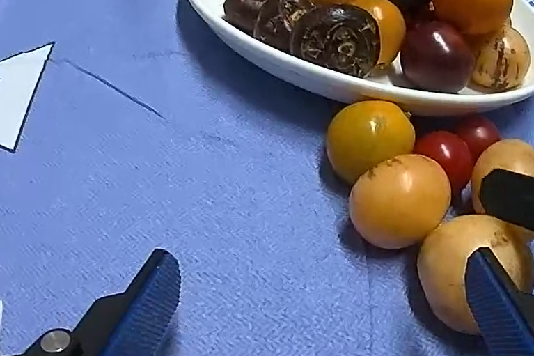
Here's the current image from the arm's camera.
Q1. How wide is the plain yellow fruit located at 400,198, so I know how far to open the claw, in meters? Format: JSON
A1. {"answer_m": 0.040}

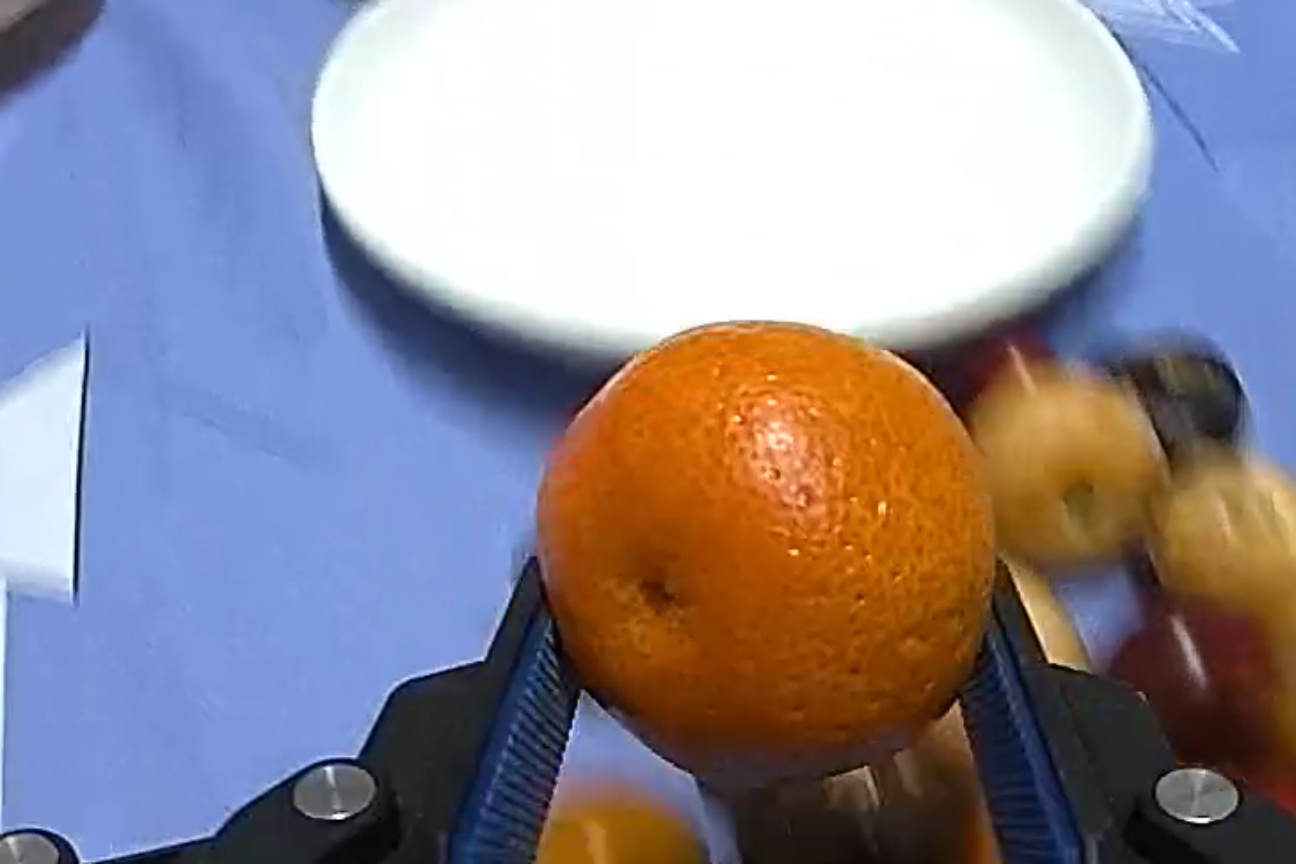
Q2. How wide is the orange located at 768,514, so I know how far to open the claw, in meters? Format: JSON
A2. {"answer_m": 0.041}

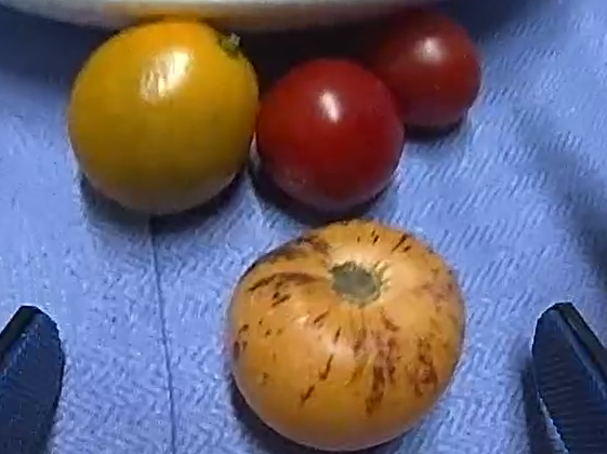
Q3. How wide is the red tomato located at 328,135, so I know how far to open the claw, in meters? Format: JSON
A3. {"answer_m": 0.029}

